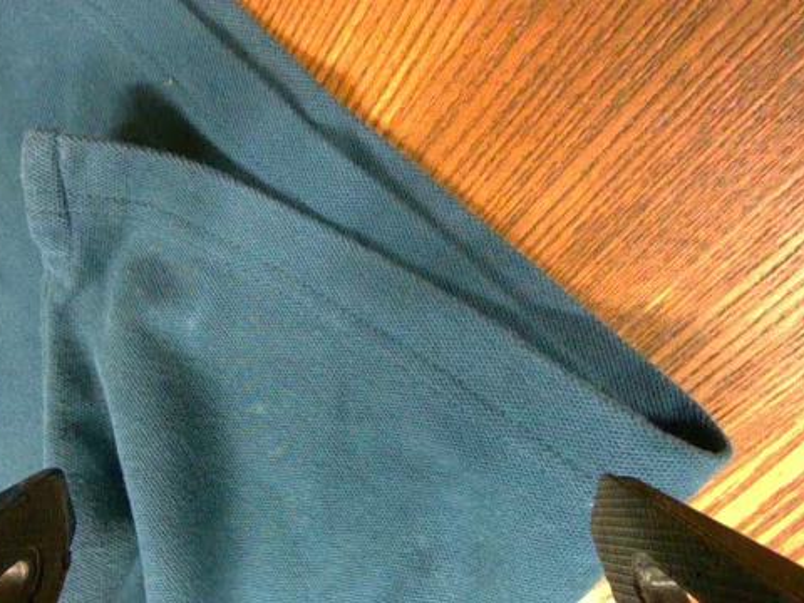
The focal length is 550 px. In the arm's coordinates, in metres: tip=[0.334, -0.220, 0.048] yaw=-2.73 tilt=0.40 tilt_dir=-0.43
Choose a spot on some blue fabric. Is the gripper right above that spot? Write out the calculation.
Blue fabric: pixel (340, 407)
Where the gripper would land: (402, 401)
Offset right in the picture ≈ -0.018 m
Offset up in the picture ≈ -0.003 m
Picture right, in the arm's axes = (cos(yaw), sin(yaw)) = (cos(-2.73), sin(-2.73)) = (-0.916, -0.400)
Picture up, in the arm's axes = (-sin(yaw), cos(yaw)) = (0.400, -0.916)
Move = offset right × picture right + offset up × picture up = -0.018 × (-0.916, -0.400) + (-0.003) × (0.400, -0.916) = (0.015, 0.010) m
Goal = tip + move = (0.334, -0.220) + (0.015, 0.010) = (0.349, -0.210) m
Length of the move = √(0.015² + 0.010²) = 0.018 m
Lined up (within 0.02 m)? 0.018 < 0.02, so yes
